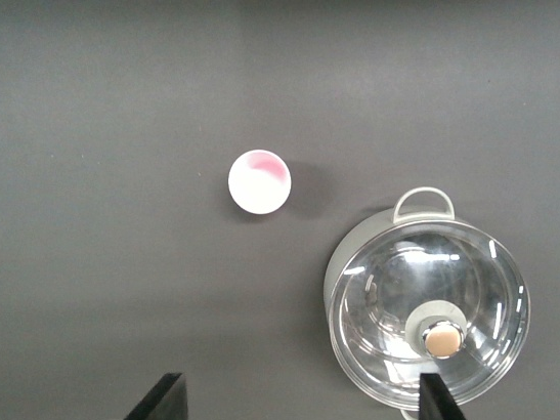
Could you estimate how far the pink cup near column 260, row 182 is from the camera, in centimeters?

Approximately 53.3 centimeters.

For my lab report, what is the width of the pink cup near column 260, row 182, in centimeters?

I'd put it at 8.0 centimeters.

